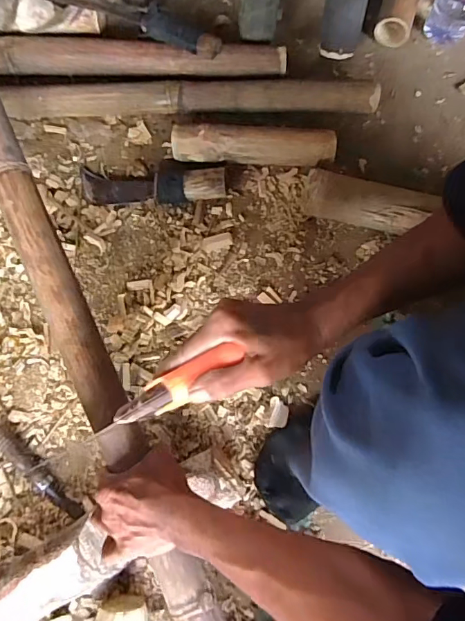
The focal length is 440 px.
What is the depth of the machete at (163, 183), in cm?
69.2
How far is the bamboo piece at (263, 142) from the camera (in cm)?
69.4
